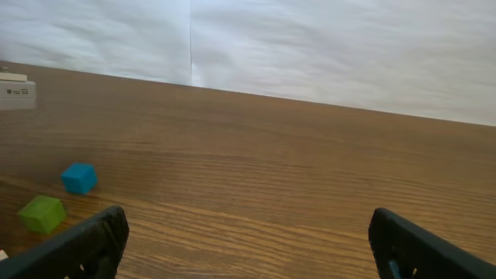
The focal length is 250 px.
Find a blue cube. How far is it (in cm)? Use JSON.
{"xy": [79, 178], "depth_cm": 31.2}
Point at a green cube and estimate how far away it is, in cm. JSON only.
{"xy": [43, 213], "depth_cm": 25.9}
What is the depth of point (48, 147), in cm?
39.4
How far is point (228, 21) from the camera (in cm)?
55.2
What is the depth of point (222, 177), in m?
0.372
